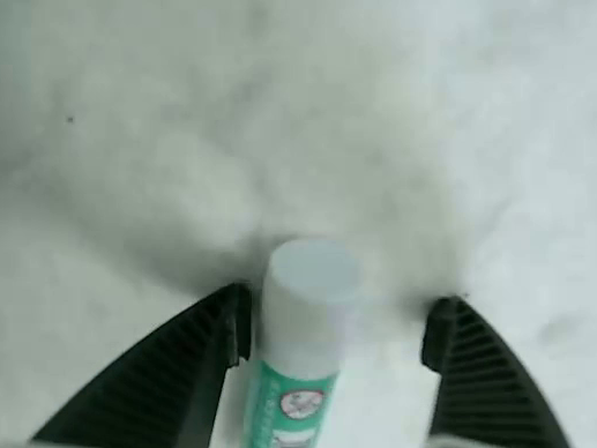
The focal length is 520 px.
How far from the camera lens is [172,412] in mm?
90

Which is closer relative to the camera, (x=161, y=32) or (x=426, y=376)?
(x=161, y=32)

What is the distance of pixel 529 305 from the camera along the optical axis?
0.147 m

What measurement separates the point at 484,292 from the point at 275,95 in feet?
0.259

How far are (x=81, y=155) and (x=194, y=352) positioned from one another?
58 millimetres

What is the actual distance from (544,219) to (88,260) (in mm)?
121

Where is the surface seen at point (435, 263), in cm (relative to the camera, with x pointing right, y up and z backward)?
(3.7, -1.1, -14.1)

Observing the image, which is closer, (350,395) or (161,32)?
(161,32)

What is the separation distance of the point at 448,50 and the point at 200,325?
8.0 cm

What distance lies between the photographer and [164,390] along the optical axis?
0.095 metres

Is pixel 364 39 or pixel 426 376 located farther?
pixel 426 376

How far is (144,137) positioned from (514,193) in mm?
91

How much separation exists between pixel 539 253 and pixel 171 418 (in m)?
0.101

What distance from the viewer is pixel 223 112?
0.396 feet

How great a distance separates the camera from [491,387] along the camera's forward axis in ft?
0.319

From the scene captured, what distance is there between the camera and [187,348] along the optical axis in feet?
0.352

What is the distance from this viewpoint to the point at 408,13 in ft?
0.356

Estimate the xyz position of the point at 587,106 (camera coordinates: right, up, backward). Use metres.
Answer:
(0.064, 0.026, -0.118)

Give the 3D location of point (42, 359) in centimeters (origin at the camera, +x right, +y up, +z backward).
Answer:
(-8.1, -4.3, -16.3)

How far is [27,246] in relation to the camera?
0.465ft

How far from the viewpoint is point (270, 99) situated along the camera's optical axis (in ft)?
0.390
